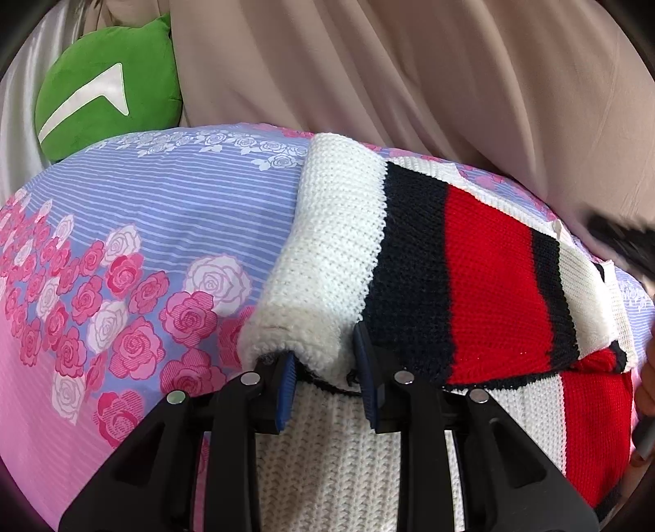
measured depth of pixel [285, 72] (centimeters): 26.2
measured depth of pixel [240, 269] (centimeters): 14.3
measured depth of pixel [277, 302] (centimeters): 10.5
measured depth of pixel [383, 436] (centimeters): 9.1
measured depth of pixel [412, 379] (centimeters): 7.3
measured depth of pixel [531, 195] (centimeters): 28.0
